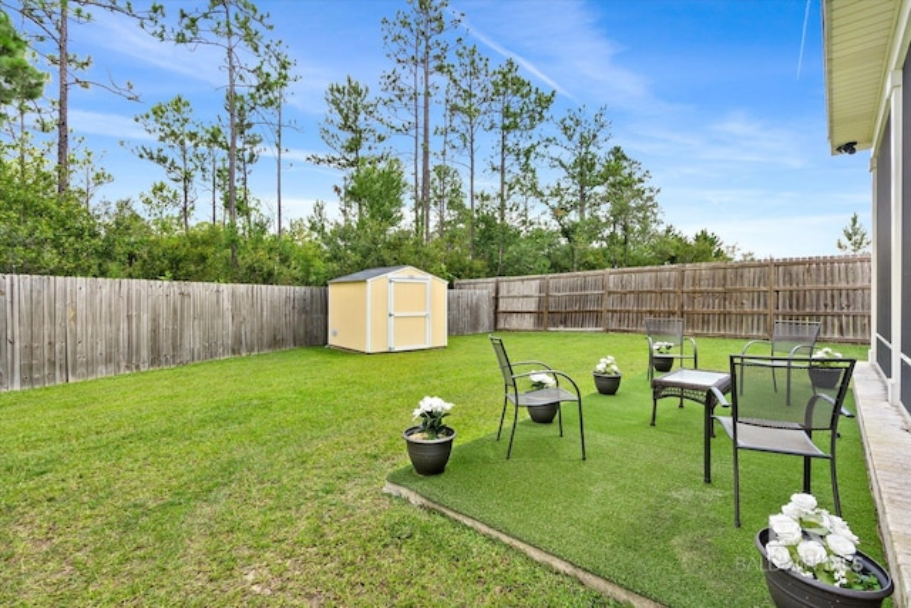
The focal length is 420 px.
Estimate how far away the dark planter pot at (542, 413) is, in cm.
373.8
